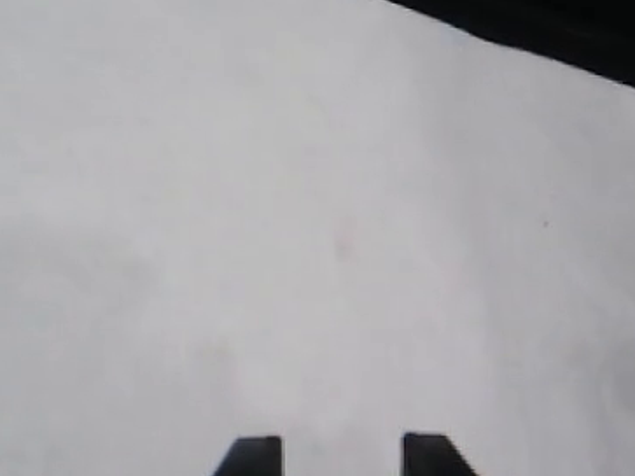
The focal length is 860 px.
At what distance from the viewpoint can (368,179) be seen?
1.148 ft

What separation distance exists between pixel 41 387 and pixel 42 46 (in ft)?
0.42

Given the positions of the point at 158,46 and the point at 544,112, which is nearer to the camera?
the point at 158,46

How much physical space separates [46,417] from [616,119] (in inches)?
12.43

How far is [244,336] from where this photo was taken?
0.29 m

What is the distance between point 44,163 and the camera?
29.3cm

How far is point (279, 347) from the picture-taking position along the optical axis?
0.30 metres

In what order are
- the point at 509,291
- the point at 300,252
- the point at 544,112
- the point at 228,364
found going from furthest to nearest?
1. the point at 544,112
2. the point at 509,291
3. the point at 300,252
4. the point at 228,364

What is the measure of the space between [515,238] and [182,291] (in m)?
0.15

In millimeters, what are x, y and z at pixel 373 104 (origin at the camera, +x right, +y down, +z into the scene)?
(24, -57, 371)

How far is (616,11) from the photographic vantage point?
0.50 metres

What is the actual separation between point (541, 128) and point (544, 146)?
0.01 m

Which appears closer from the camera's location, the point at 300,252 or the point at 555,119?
the point at 300,252

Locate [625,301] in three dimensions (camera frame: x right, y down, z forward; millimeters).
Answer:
(135, 28, 377)

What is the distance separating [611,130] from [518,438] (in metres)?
0.18

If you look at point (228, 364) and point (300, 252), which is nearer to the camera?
point (228, 364)

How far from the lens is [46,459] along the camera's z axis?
0.25 meters

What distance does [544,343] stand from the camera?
346mm

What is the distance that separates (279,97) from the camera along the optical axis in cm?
35.2

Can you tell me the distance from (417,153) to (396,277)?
0.07 m

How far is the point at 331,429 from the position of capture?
289 mm

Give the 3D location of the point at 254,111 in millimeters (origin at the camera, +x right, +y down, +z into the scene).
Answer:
(-25, -50, 342)

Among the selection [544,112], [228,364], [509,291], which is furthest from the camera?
[544,112]
